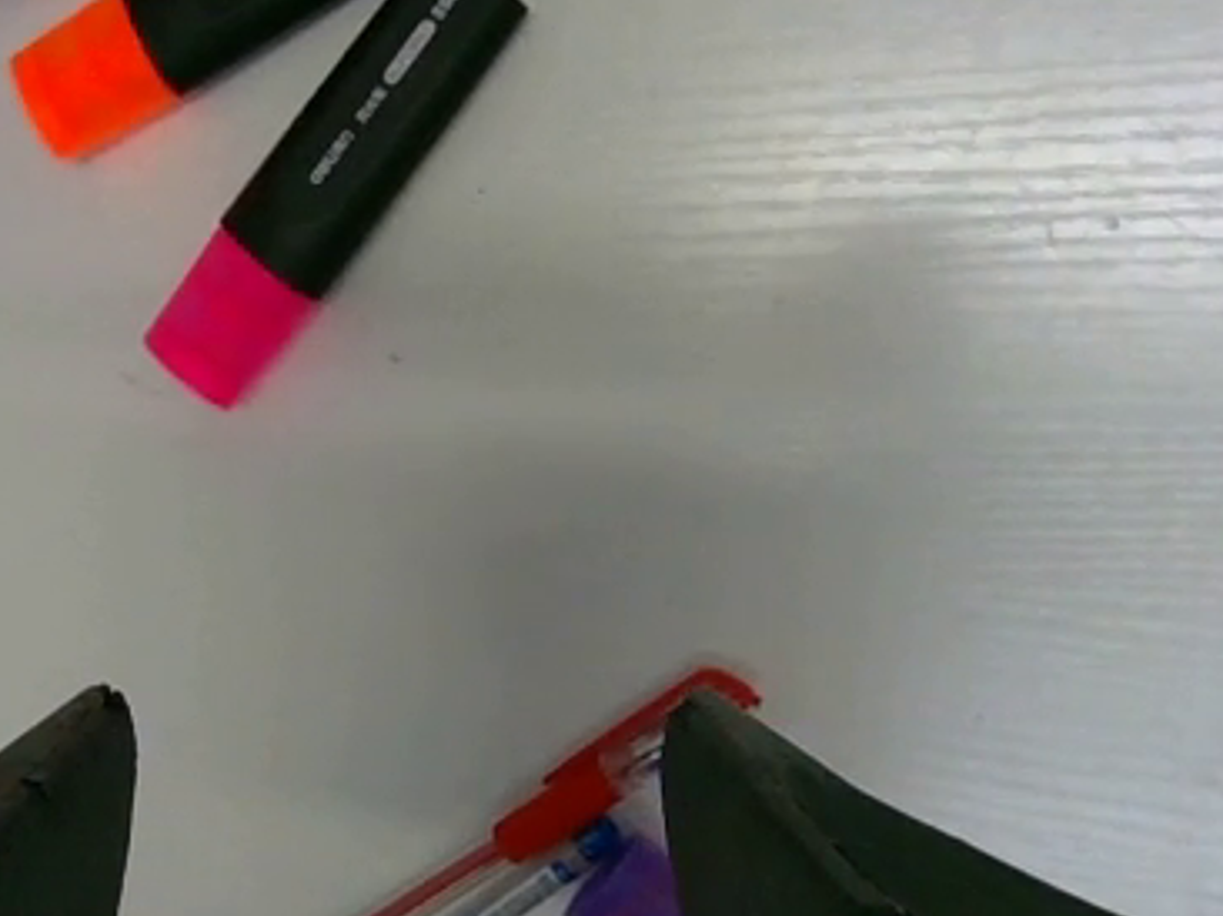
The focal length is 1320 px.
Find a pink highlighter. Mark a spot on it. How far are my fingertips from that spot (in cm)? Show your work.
Where the fingertips would meet: pixel (397, 712), depth ≈ 14.9 cm
Pink highlighter: pixel (312, 205), depth ≈ 26.6 cm
Forward = object depth - fingertip depth = 26.6 - 14.9 = 11.7 cm
Right of the fingertips ≈ -1.9 cm
Down from the fingertips ≈ -8.5 cm
Straight-line distance = √(forward² + right² + down²) = √(11.7² + (-1.9)² + (-8.5)²) = 14.6 cm
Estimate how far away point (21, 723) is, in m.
0.331
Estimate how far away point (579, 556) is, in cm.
27.7
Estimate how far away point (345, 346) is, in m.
0.285
